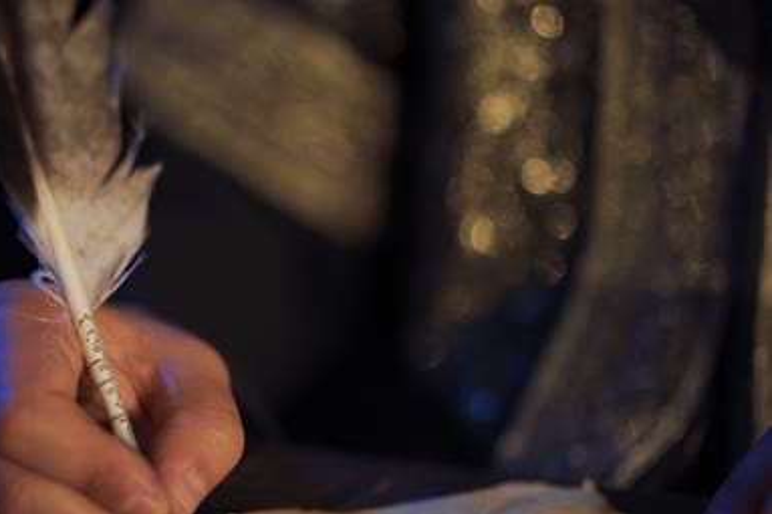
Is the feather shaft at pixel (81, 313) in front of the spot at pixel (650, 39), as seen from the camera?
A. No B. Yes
B
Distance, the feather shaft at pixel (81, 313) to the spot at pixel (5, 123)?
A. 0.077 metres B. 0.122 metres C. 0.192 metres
A
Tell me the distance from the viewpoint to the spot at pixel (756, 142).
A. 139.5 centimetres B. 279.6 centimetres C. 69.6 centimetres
C
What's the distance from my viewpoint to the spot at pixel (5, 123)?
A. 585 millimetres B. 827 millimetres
A
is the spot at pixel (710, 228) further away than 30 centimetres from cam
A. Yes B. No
A
